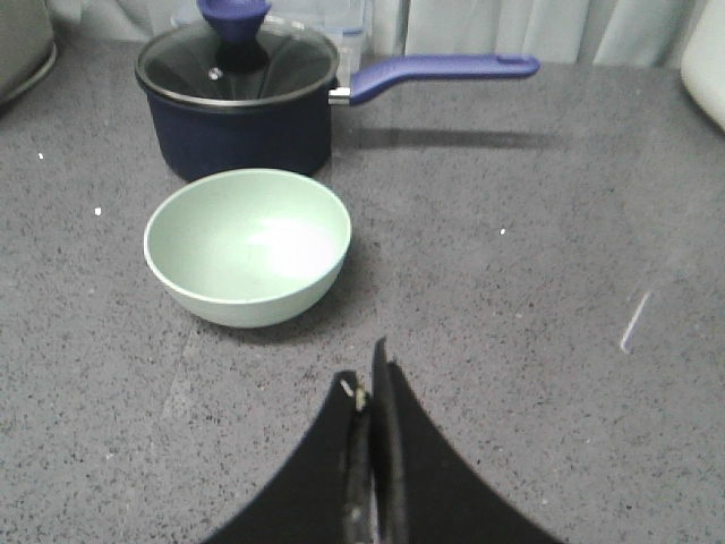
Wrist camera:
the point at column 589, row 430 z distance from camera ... 32.7 centimeters
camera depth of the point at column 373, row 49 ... 68.9 centimeters
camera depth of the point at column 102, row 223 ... 44.9 centimeters
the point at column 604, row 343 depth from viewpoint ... 37.2 centimeters
